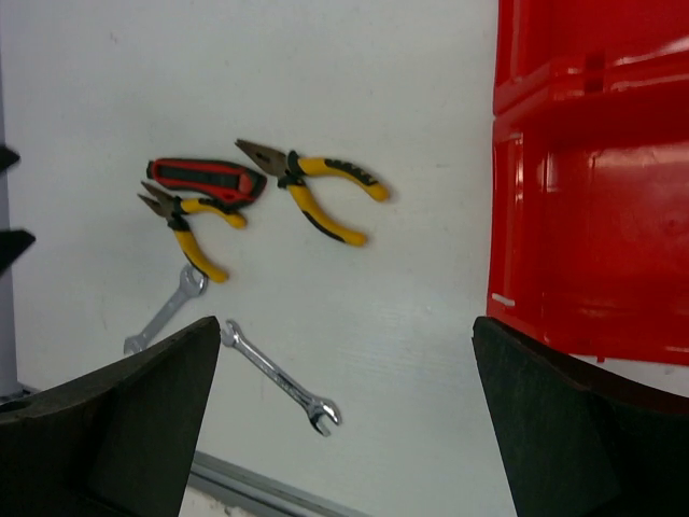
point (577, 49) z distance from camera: 24.4 centimetres.
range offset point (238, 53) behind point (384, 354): 6.6 centimetres.
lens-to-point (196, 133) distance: 42.1 centimetres.
